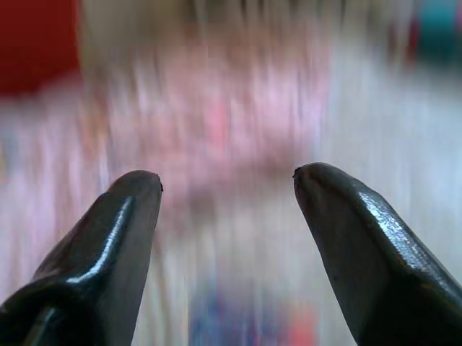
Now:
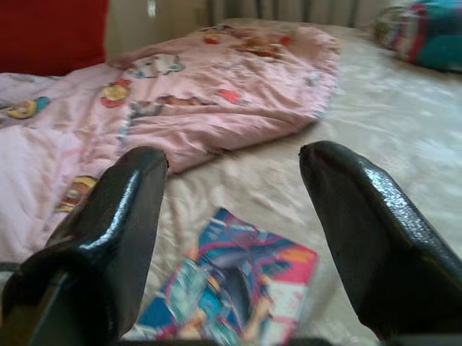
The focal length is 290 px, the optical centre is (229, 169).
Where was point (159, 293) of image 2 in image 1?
out of view
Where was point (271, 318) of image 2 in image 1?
out of view
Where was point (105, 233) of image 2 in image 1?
on the gripper
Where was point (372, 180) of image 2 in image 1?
on the gripper
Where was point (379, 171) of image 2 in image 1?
on the gripper
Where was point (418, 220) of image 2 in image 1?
on the gripper
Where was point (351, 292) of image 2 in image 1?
on the gripper
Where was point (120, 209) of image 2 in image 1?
on the gripper
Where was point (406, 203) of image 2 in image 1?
on the gripper
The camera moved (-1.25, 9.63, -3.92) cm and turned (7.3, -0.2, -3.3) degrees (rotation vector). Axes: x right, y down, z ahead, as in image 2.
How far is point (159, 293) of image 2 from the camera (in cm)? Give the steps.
Same point in image 1: out of view, so can't triangulate
Depth by eye: about 31.4 cm
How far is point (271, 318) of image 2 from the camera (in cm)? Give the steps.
Same point in image 1: out of view, so can't triangulate
Depth by eye: about 30.4 cm
